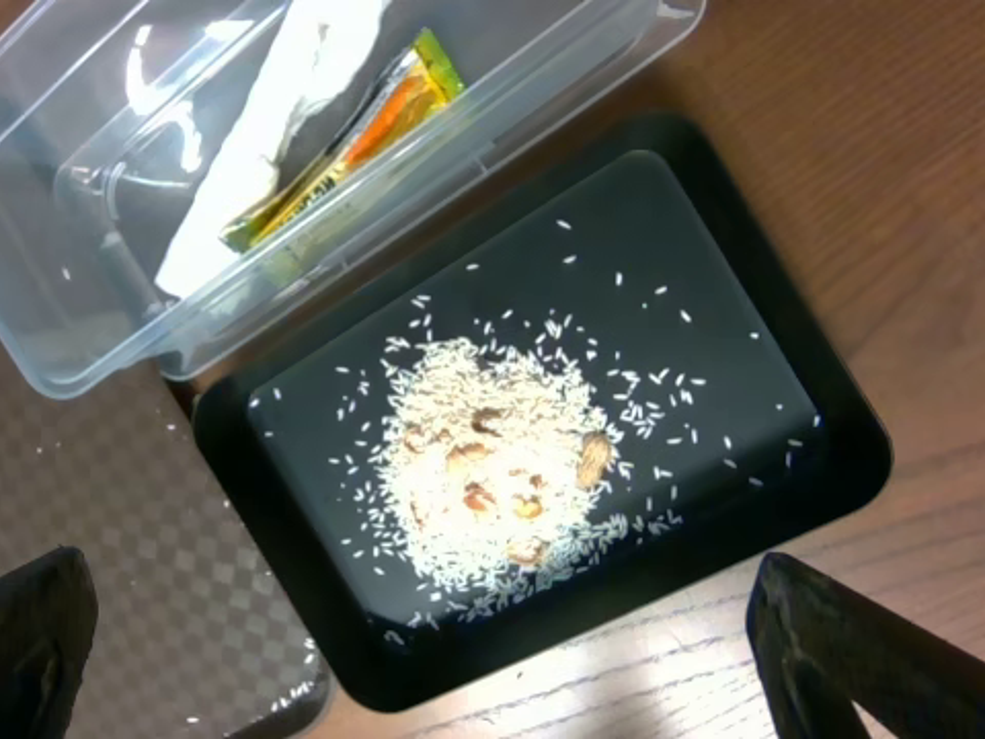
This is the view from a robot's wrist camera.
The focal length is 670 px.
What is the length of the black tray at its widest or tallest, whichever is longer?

Around 28.2 cm.

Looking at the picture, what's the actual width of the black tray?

Around 19.9 cm.

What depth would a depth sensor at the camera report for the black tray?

Around 30.6 cm.

